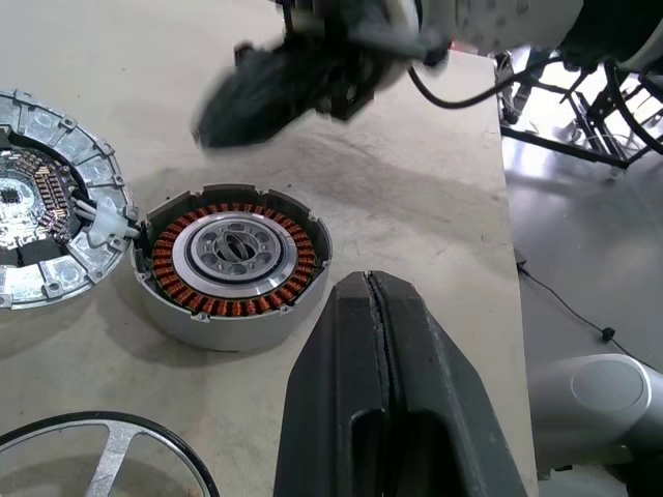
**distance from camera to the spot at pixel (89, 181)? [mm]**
138 mm from the camera.

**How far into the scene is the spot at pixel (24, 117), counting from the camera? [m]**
Looks like 0.132 m.

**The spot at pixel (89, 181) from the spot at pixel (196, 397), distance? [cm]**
8.1 cm or so.

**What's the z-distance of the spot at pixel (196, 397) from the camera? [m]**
About 0.139 m from the camera.

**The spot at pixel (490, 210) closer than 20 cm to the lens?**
No.

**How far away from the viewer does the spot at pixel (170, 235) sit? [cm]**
Estimated at 15.6 cm.

